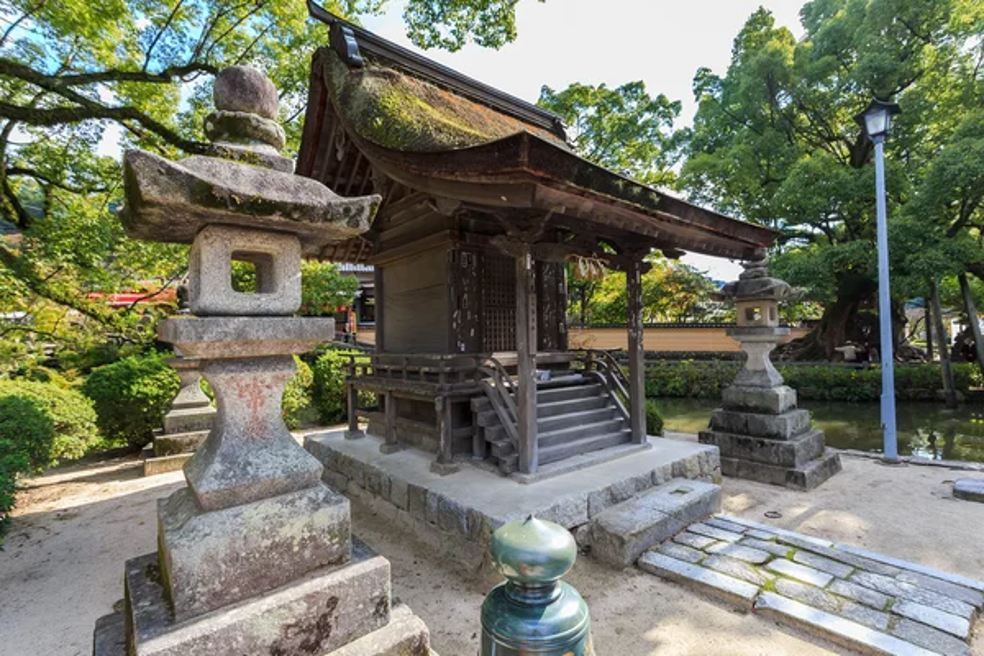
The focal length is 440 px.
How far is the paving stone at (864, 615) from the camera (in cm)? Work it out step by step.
Endpoints: (841, 608), (889, 624)
Physical size: about 35.4 cm
Size in pixels = sqrt((889 - 841)^2 + (624 - 608)^2) = 51 px
Distance = focal length * physical size / size in pixels = 440 * 35.4 / 51 = 305.4 cm
